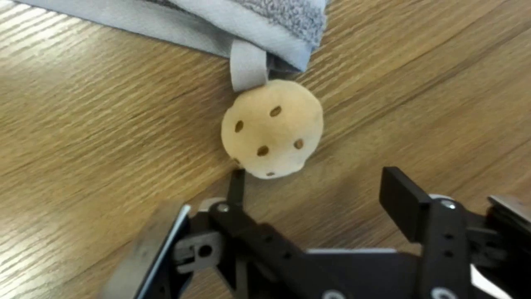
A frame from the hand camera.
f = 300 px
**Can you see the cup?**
No

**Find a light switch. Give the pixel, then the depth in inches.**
I can't answer that: there isn't a light switch in the photo.

